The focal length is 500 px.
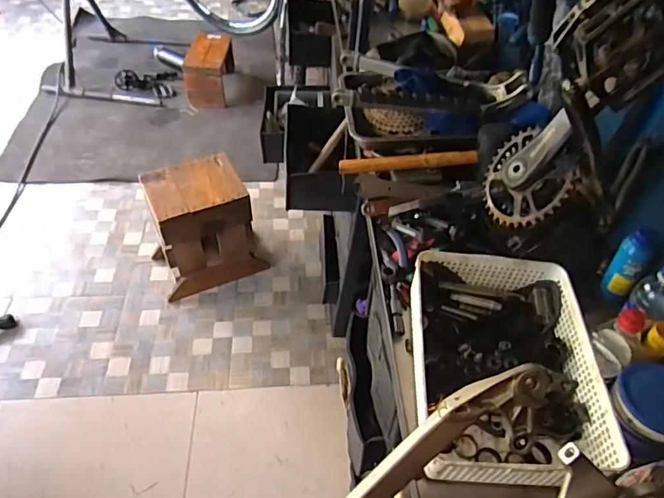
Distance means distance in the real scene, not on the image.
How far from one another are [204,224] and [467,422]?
1342 mm

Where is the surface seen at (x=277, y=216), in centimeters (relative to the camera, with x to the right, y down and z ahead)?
(-23.3, -13.8, 215.3)

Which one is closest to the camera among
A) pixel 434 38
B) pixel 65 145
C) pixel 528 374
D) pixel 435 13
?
pixel 528 374

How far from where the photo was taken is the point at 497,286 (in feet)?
2.698

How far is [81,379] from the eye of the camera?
63.60 inches

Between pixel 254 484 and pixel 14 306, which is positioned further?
pixel 14 306

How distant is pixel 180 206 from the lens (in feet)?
5.287

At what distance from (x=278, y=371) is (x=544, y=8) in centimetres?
131.6

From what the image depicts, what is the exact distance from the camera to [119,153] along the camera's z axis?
7.841 ft

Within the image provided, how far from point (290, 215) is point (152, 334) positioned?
74.9 centimetres

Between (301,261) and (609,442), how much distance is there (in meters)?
1.494

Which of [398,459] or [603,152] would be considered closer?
[398,459]

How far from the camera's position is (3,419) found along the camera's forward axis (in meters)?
1.519

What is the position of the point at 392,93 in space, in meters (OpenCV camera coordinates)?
(0.117, -0.298, 0.960)

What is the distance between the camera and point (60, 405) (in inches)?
61.31

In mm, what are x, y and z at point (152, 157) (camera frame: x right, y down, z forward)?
(-886, -451, 2501)

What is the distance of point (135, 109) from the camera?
8.543 feet

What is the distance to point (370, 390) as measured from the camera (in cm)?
99.3

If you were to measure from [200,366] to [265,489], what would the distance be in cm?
45.9

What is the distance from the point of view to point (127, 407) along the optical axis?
1575 millimetres

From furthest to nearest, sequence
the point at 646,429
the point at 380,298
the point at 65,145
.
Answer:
the point at 65,145 → the point at 380,298 → the point at 646,429

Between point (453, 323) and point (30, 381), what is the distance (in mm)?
1448
